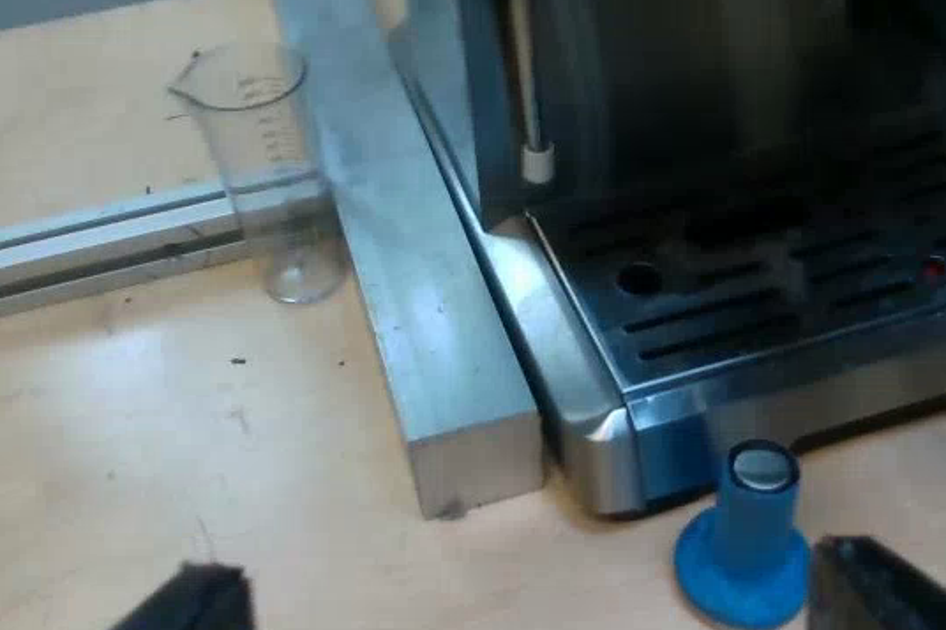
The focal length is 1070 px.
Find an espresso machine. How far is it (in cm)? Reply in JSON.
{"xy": [685, 48], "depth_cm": 43.3}
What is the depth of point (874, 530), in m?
0.415
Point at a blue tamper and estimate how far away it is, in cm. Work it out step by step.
Location: (743, 546)
Opposite edges: (678, 536), (803, 536)
Span in the image = 803 - 678 = 125 px
Physical span: about 4.6 cm
Distance from the camera = focal length * physical span / span in the image = 1070 * 4.6 / 125 = 39.4 cm
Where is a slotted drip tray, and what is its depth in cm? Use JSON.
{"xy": [775, 304], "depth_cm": 41.9}
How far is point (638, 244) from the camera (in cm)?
44.8
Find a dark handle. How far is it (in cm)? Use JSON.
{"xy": [923, 4], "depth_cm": 29.2}
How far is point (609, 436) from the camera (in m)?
0.390
